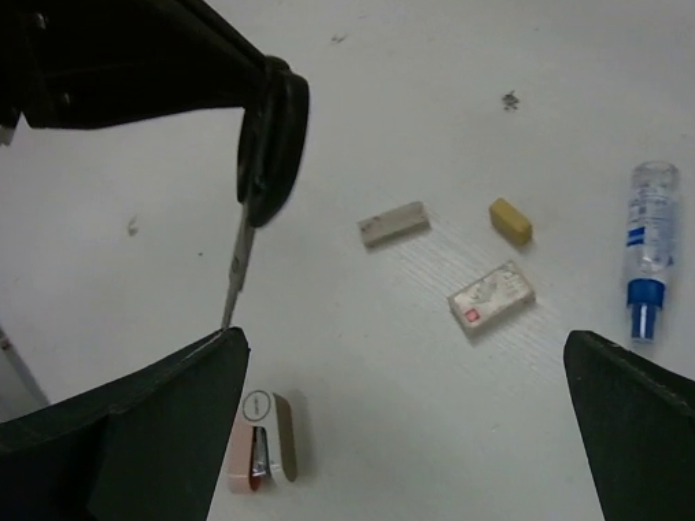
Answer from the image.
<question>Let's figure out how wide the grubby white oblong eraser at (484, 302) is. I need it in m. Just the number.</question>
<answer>0.030</answer>
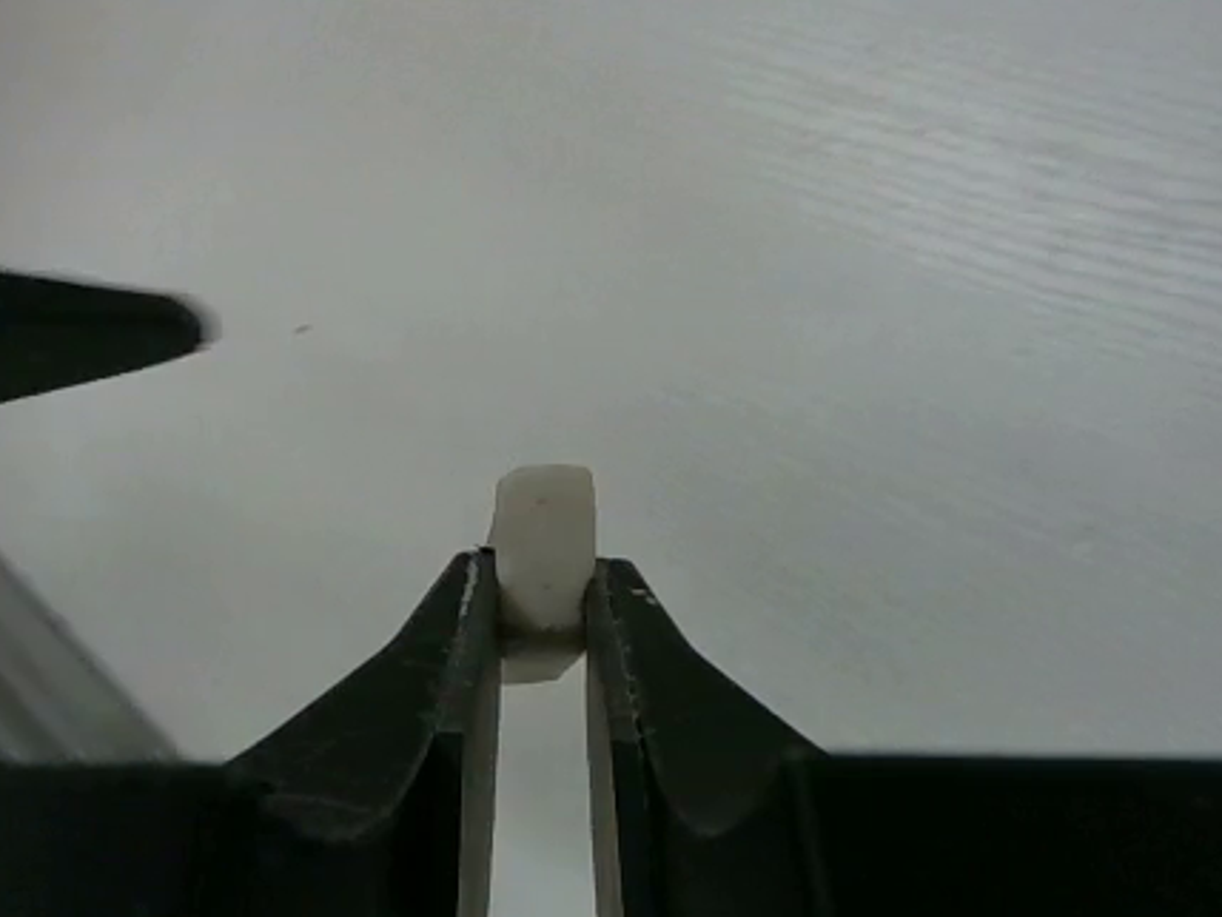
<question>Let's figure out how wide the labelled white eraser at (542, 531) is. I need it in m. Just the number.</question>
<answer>0.011</answer>
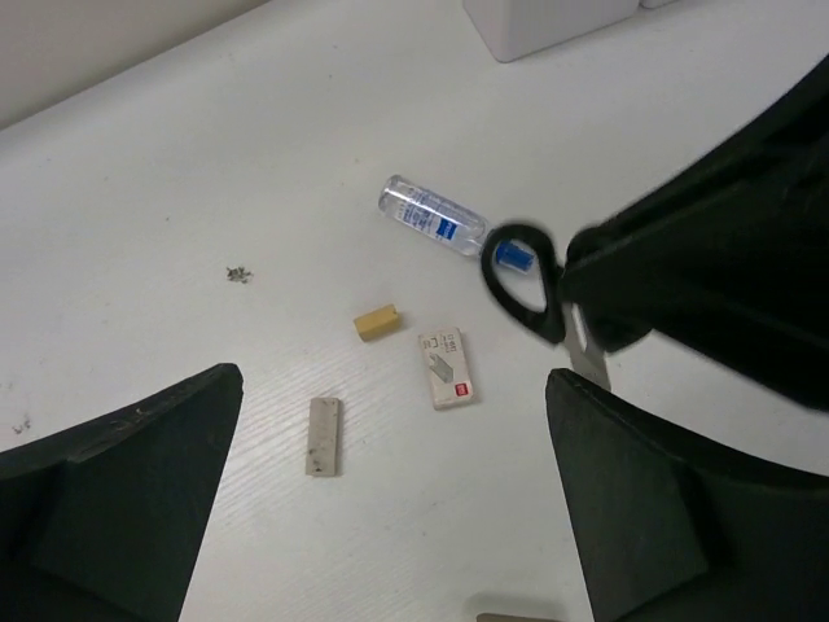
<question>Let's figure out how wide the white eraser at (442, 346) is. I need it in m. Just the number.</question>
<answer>0.027</answer>
